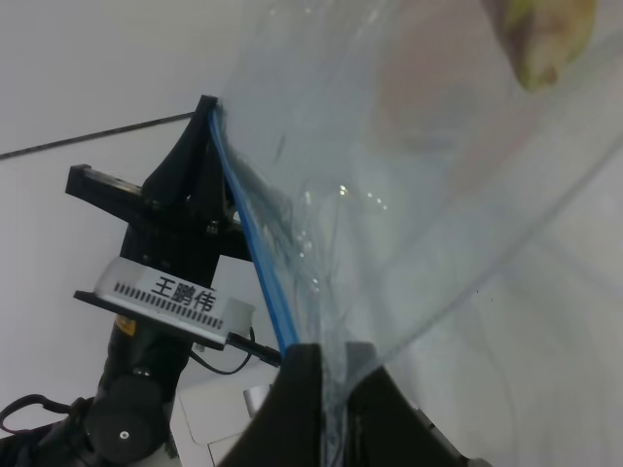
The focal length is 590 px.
Can you tell me which is farther away, the spot at pixel (54, 346) or the spot at pixel (398, 405)? the spot at pixel (54, 346)
How much distance separates the camera from the spot at pixel (414, 423)? roughly 8.7 cm
I'd like the distance from the camera to the spot at pixel (95, 98). roughly 64.6 cm
Distance of the spot at pixel (44, 184) from the lens? roughly 68.1 cm
Estimate depth: the spot at pixel (103, 228). roughly 71.2 cm
